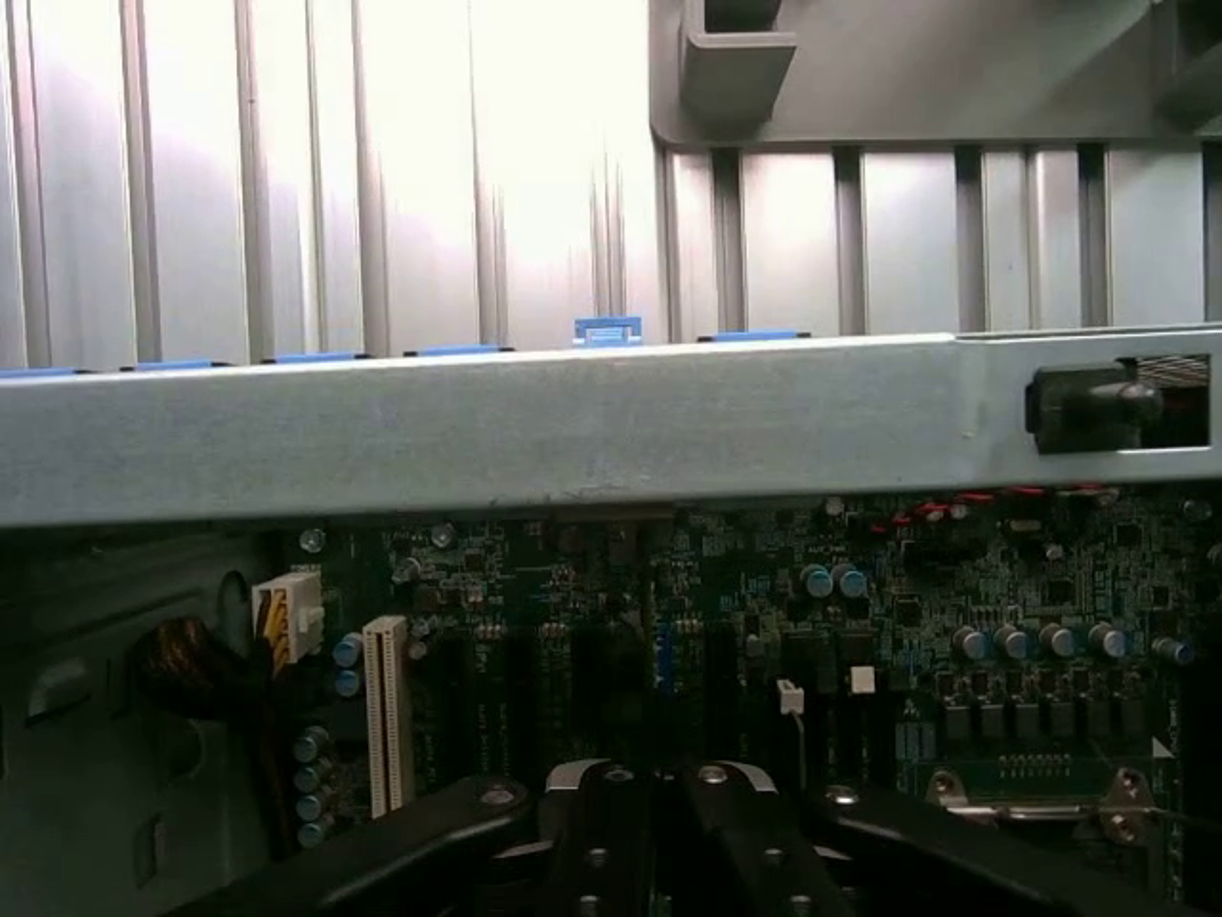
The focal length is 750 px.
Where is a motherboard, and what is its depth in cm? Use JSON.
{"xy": [982, 650], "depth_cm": 22.1}
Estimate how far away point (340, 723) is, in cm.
23.2
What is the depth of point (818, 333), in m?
0.24
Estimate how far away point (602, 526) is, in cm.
23.2
